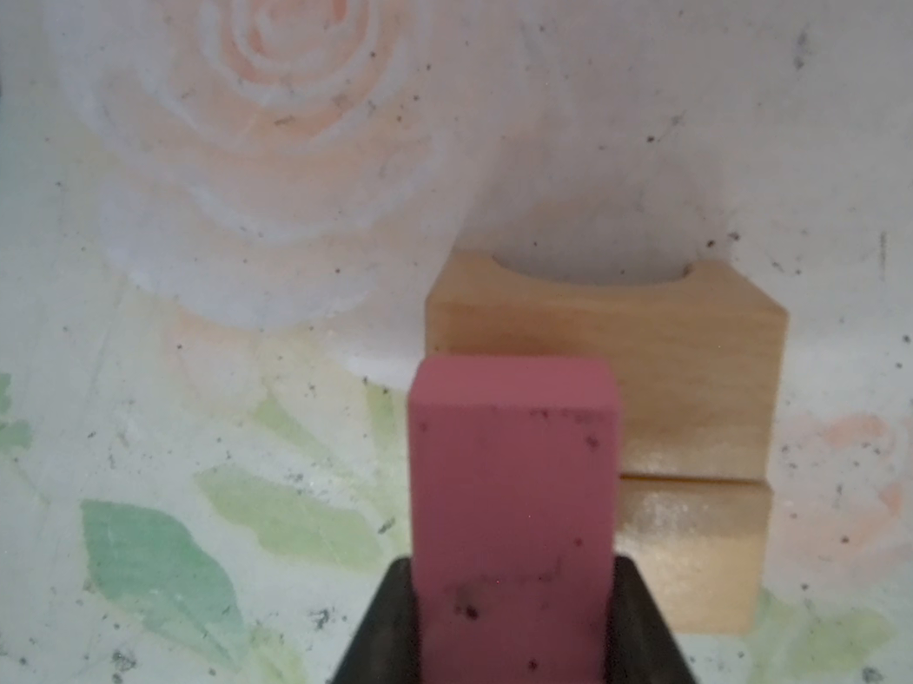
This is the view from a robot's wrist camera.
Distance from the fingertips to the pink wooden brick @ (512, 474): 3 cm.
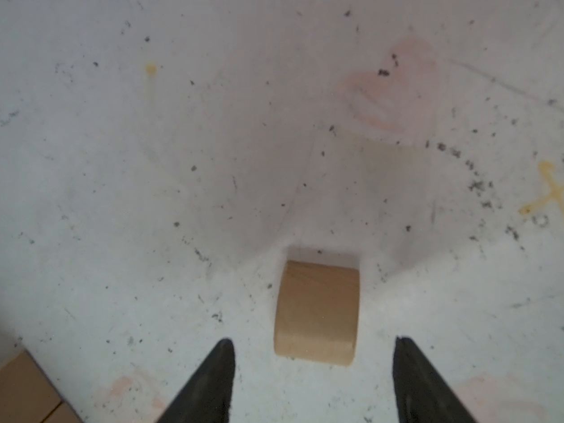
Distance from the fingertips to the faded pink heart: 9 cm.
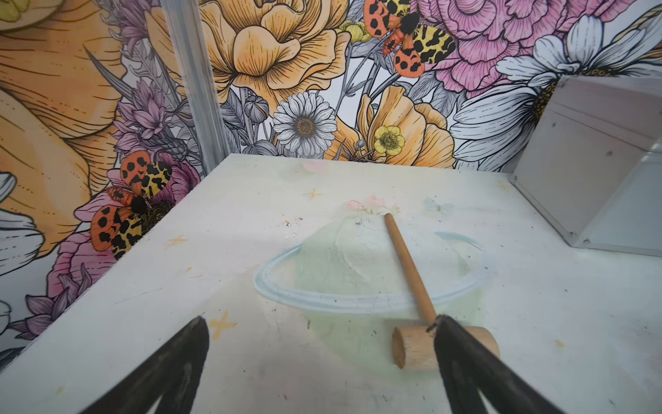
Distance from the fingertips to the mallet @ (409, 265): 18 cm.
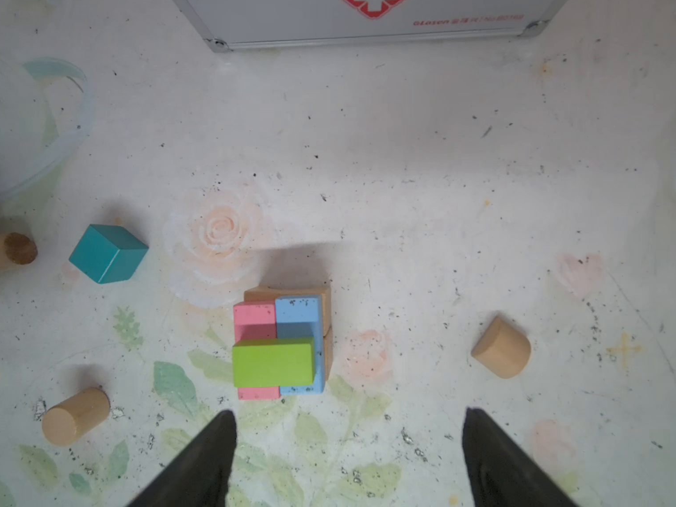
Distance from the fingertips to the tower: 10 cm.
